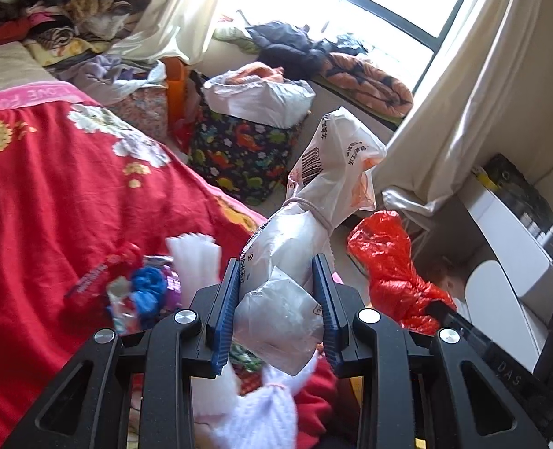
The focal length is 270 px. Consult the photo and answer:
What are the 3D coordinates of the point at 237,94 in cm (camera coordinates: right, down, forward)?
(-16.2, -53.0, 101.7)

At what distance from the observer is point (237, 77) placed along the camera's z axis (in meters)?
1.074

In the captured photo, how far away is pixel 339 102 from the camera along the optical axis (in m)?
1.348

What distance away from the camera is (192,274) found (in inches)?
7.37

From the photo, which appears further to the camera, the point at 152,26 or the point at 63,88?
the point at 152,26

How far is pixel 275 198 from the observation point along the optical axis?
59.96 inches

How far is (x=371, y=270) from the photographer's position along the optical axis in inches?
8.89

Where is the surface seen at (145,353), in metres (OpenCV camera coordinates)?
(-0.036, 0.037, 0.063)

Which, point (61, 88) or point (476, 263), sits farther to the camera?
point (476, 263)

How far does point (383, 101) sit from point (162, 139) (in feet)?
4.097

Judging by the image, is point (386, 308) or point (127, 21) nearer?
point (386, 308)

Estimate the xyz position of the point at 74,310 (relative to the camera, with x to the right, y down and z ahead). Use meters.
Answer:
(-0.167, 0.076, 0.173)

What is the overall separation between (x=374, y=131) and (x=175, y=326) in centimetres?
149.2

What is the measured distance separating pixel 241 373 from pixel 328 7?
2.359 meters

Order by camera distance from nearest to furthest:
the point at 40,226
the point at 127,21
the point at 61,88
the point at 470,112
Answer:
1. the point at 40,226
2. the point at 61,88
3. the point at 470,112
4. the point at 127,21

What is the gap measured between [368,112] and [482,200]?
2.494 ft

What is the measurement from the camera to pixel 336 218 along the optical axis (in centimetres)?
13.2

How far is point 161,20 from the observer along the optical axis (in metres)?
1.137

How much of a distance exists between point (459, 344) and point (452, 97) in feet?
4.530

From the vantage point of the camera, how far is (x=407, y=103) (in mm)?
1228

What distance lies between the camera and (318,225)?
4.97 inches

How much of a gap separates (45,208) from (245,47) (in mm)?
1549

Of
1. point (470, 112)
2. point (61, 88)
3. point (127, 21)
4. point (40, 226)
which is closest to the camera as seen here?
point (40, 226)
